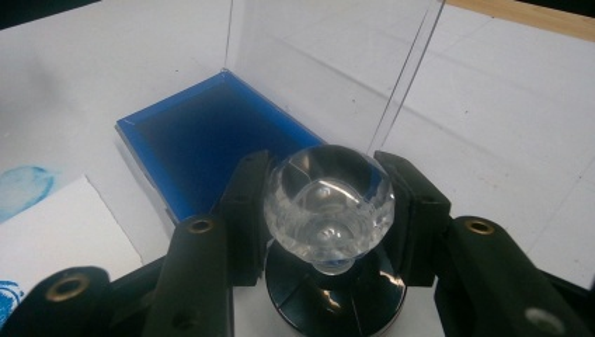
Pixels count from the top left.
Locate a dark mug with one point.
No dark mug in view, so I can't say.

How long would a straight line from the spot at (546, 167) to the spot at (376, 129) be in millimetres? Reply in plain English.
Straight line: 93 mm.

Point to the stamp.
(327, 204)

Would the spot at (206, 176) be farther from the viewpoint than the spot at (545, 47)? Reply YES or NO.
NO

